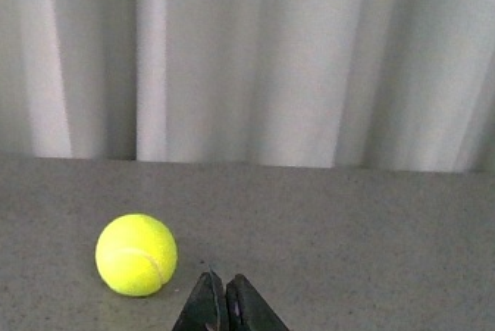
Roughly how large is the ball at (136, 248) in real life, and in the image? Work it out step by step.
Real span: about 6.6 cm
Edge pixels: (136, 214), (136, 296)
Span in the image = 296 - 214 = 82 px
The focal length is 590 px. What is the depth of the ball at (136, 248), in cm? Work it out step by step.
Distance from the camera = focal length * real span / span in the image = 590 * 6.6 / 82 = 47.5 cm
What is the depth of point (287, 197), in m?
0.63
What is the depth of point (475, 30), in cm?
59.6
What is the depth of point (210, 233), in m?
0.58
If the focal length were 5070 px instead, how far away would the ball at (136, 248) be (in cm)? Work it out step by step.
Distance from the camera = focal length * real span / span in the image = 5070 * 6.6 / 82 = 408.1 cm
